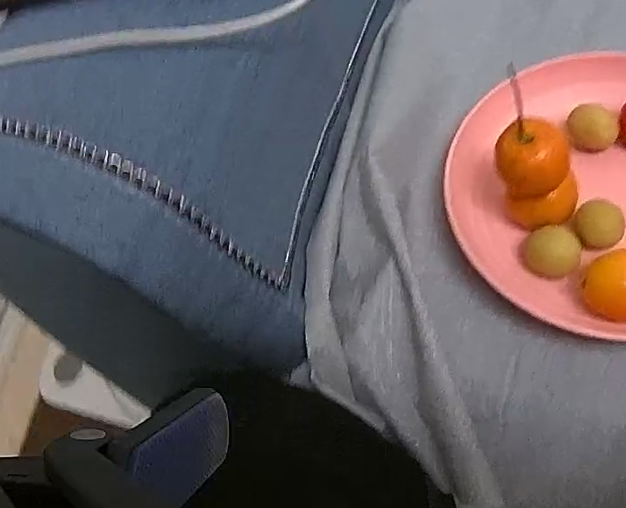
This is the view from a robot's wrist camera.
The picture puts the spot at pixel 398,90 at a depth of 398 mm.
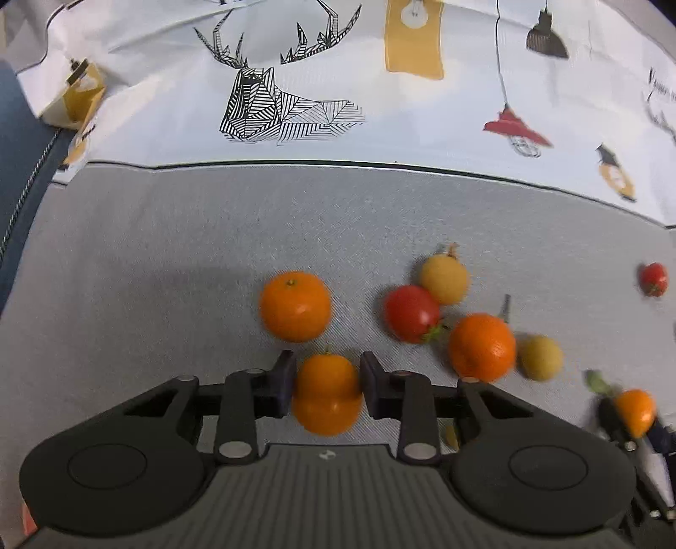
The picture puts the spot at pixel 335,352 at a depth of 175 mm.
